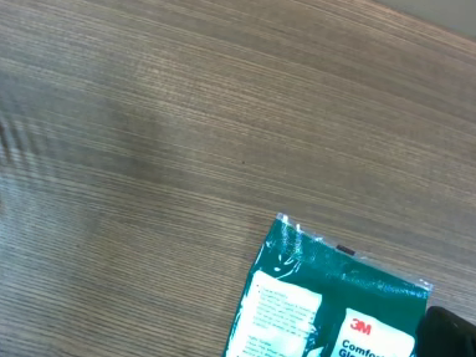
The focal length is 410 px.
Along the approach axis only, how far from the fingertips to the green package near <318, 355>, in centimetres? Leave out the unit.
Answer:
13.1
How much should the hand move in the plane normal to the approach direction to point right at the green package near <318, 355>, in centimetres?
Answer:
right: 7.8, down: 15.5
